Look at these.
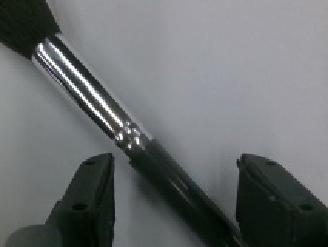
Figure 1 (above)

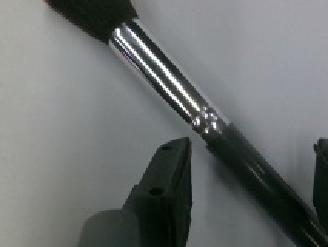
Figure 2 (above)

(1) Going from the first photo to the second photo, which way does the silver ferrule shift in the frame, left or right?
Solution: right
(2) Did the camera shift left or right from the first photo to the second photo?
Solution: left
